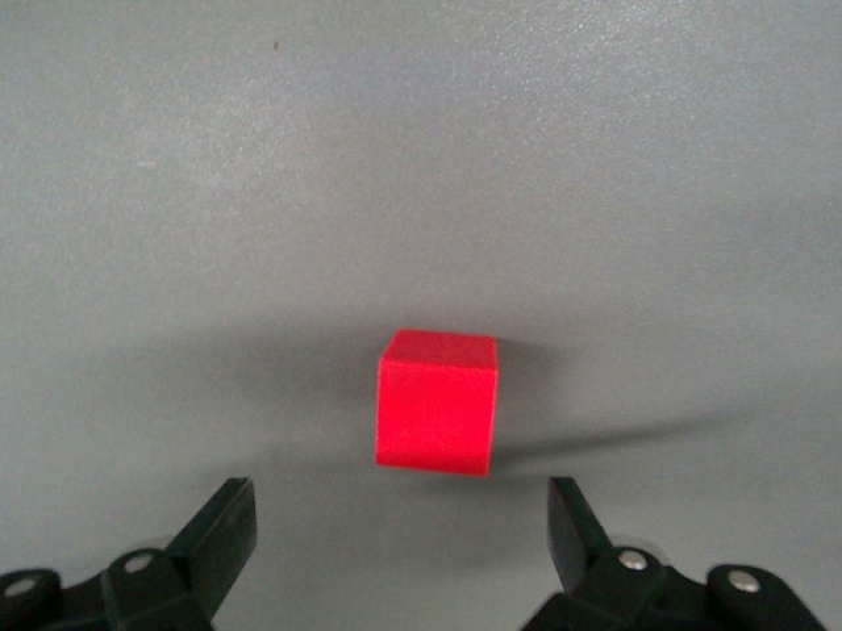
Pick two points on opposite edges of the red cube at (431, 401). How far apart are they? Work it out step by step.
Actual size ≈ 3.4 cm
Edges: (376, 396), (495, 407)
Apparent size = √((495 - 376)² + (407 - 396)²) = 120 px
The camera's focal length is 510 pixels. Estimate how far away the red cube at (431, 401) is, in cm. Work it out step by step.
Depth = focal length × actual size / apparent size = 510 × 3.4 / 120 = 14.4 cm
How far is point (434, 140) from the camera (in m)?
0.17
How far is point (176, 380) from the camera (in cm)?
19.2
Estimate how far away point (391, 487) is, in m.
0.19
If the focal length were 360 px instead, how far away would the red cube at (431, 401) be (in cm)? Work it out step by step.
Depth = focal length × actual size / apparent size = 360 × 3.4 / 120 = 10.2 cm
